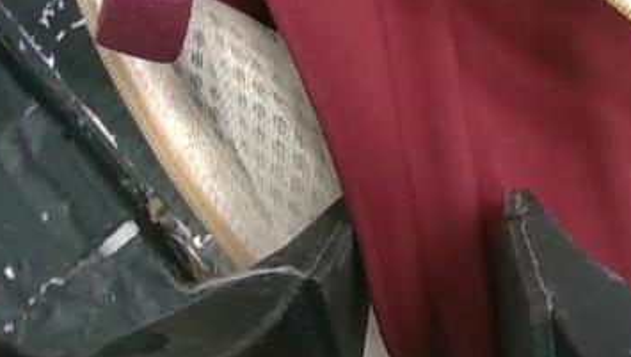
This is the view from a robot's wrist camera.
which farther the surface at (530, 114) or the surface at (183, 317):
The surface at (530, 114)
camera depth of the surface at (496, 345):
14.4 centimeters
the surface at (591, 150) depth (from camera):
15.9 centimeters
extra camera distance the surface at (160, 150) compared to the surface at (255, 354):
9.7 centimeters
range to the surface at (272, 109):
16.1 centimeters
